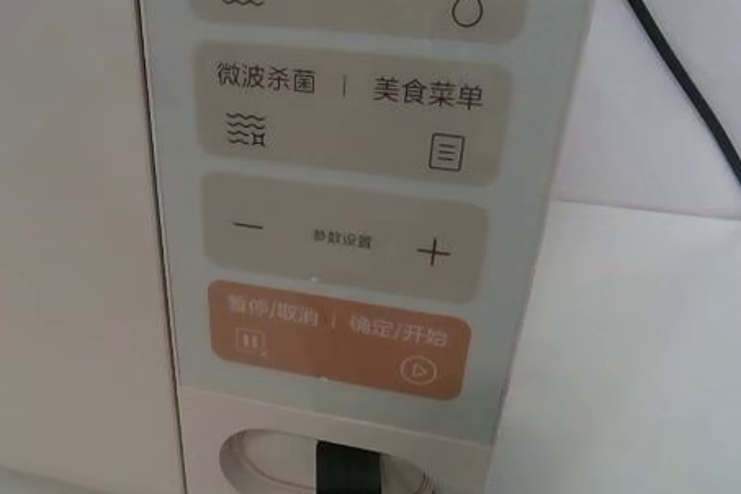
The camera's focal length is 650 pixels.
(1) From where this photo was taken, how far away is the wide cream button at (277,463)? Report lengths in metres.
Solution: about 0.180 m
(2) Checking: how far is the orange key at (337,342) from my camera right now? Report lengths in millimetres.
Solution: about 145 mm
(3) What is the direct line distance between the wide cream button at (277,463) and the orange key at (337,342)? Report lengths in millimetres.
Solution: about 56 mm
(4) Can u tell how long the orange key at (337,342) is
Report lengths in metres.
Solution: about 0.059 m
